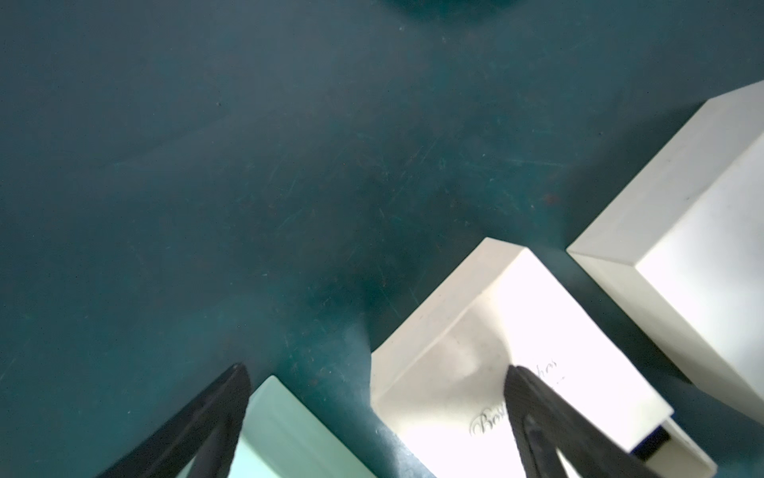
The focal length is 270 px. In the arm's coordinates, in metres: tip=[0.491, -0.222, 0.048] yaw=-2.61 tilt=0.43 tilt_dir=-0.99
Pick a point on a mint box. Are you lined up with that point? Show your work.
Mint box: at (280, 434)
Going straight down, the gripper lands at: (380, 372)
Error right in the picture ≈ -0.039 m
Error up in the picture ≈ -0.026 m
Picture right, in the arm's axes = (cos(yaw), sin(yaw)) = (cos(-2.61), sin(-2.61)) = (-0.862, -0.507)
Picture up, in the arm's axes = (-sin(yaw), cos(yaw)) = (0.507, -0.862)
Move = error right × picture right + error up × picture up = -0.039 × (-0.862, -0.507) + (-0.026) × (0.507, -0.862) = (0.020, 0.042) m
Goal = tip + move = (0.491, -0.222) + (0.020, 0.042) = (0.511, -0.180) m
Distance to move = √(0.020² + 0.042²) = 0.047 m
Lined up (within 0.02 m)? 0.047 ≥ 0.02, so no
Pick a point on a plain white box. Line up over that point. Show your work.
Plain white box: at (682, 248)
Going straight down, the gripper lands at: (380, 372)
Error right in the picture ≈ 0.103 m
Error up in the picture ≈ 0.045 m
Picture right, in the arm's axes = (cos(yaw), sin(yaw)) = (cos(-2.61), sin(-2.61)) = (-0.862, -0.507)
Picture up, in the arm's axes = (-sin(yaw), cos(yaw)) = (0.507, -0.862)
Move = error right × picture right + error up × picture up = 0.103 × (-0.862, -0.507) + 0.045 × (0.507, -0.862) = (-0.066, -0.091) m
Goal = tip + move = (0.491, -0.222) + (-0.066, -0.091) = (0.425, -0.313) m
Distance to move = √((-0.066)² + (-0.091)²) = 0.112 m
Lined up before moving (within 0.02 m)? 0.112 ≥ 0.02, so no
